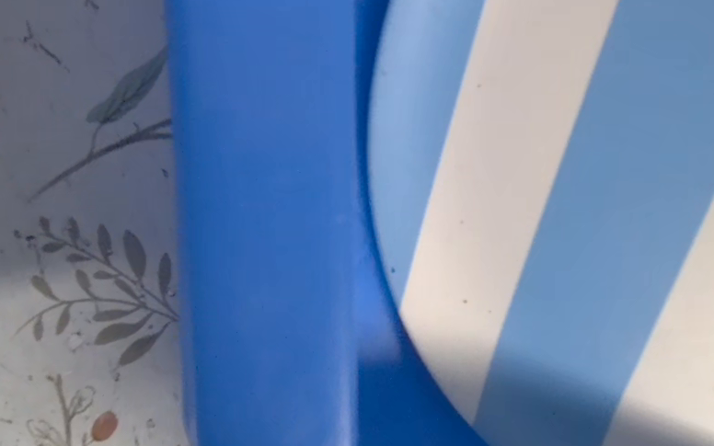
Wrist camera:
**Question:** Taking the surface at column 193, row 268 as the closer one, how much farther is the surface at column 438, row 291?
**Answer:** 3.8 in

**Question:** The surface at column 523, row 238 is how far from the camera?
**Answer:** 6.2 in

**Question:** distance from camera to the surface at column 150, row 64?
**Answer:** 6.1 in

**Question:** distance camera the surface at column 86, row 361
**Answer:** 6.0 in

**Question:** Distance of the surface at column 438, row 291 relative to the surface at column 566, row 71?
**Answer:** 2.2 in

